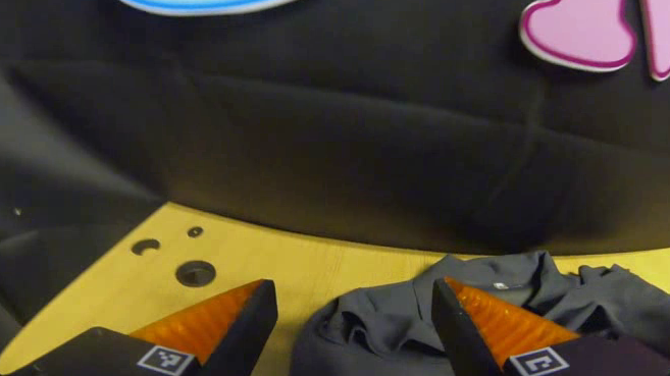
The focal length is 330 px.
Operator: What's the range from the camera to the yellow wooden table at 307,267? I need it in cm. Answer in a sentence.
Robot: It's 41.3 centimeters away.
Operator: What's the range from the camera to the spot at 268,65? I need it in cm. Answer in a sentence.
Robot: It's 25.4 centimeters away.
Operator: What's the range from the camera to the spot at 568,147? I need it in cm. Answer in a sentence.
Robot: It's 25.9 centimeters away.
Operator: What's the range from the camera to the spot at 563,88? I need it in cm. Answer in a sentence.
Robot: It's 21.8 centimeters away.
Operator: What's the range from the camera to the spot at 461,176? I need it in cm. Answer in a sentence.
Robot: It's 30.9 centimeters away.
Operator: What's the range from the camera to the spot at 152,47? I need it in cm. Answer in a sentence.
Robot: It's 25.4 centimeters away.
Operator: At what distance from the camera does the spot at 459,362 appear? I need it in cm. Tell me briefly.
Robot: 10.0 centimeters from the camera.
